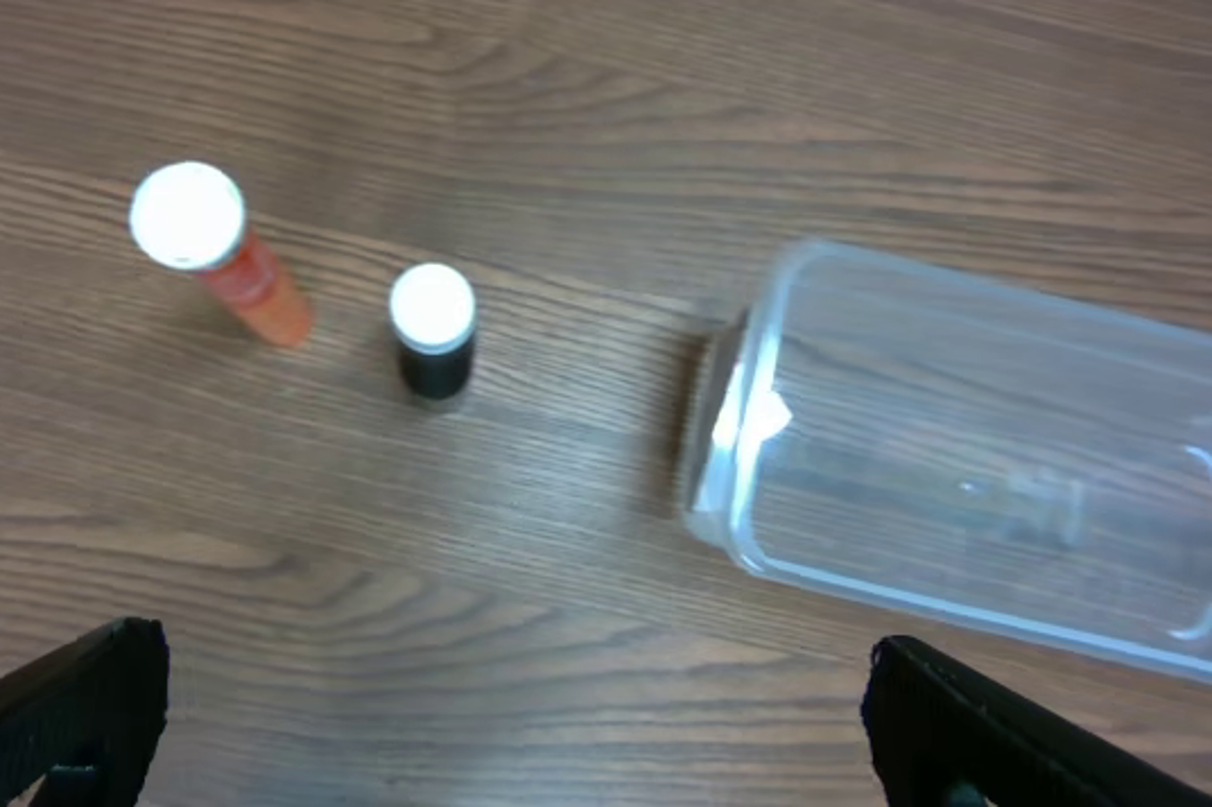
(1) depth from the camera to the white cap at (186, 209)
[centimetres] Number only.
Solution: 22.9
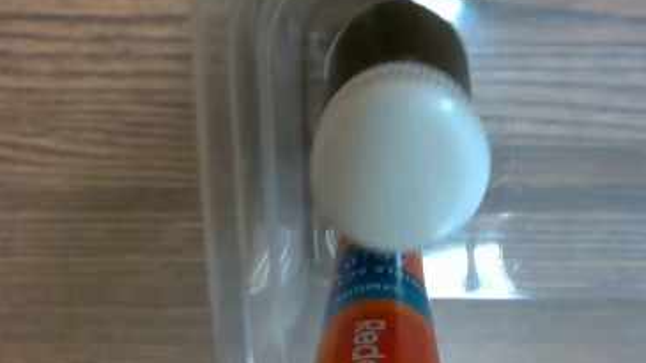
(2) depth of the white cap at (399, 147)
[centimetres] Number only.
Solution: 8.7
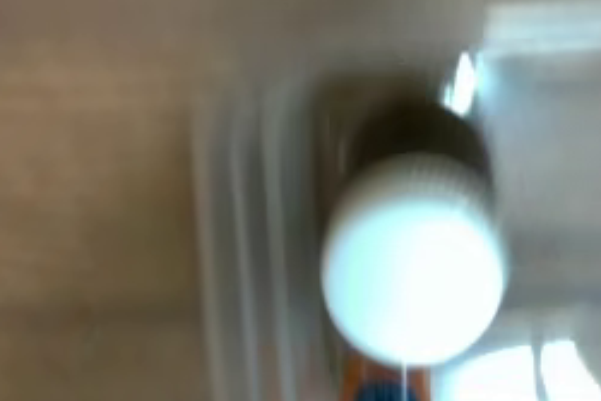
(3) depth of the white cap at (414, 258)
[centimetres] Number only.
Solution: 11.6
